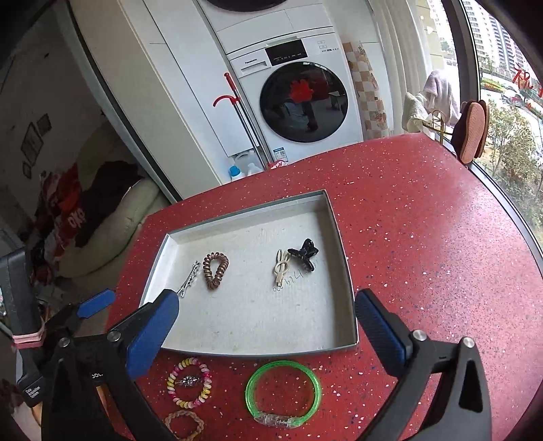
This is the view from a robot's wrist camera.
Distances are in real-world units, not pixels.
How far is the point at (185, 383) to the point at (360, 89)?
1.411 meters
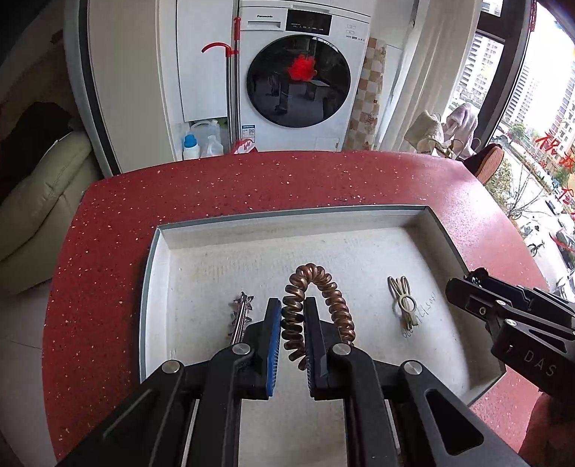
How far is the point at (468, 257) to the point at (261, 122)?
1.056 meters
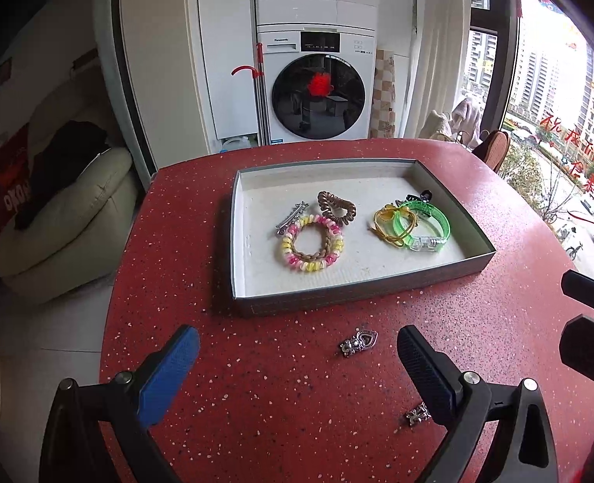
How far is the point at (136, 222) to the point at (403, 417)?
0.417 meters
